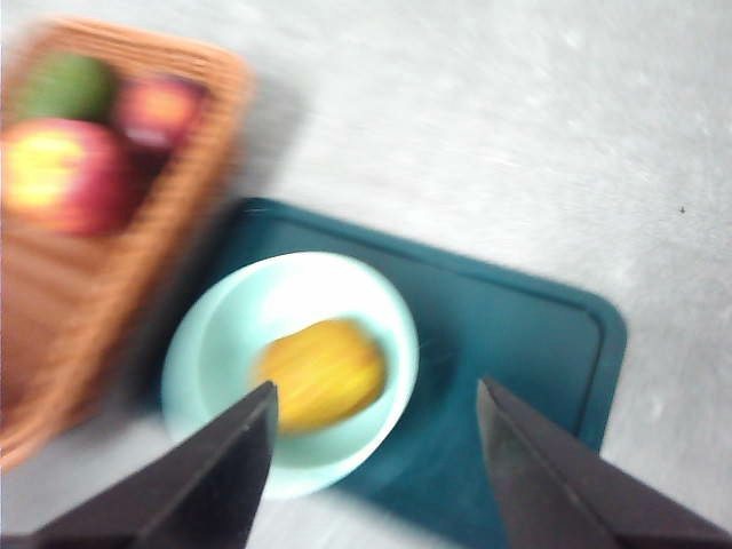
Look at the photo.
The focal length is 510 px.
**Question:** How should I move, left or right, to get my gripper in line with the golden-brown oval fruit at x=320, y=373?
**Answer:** left

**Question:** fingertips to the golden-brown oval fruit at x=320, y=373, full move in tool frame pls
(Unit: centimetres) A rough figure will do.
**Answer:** 3 to the left; 7 down; 12 forward

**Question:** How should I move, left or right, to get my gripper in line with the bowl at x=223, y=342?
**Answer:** left

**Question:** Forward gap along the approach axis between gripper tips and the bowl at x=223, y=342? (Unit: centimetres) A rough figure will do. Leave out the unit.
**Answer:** 15

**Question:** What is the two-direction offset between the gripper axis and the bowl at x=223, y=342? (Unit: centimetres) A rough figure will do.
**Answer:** 8 to the left; 7 down

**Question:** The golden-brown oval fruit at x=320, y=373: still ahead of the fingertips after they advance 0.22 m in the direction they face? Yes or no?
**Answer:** no

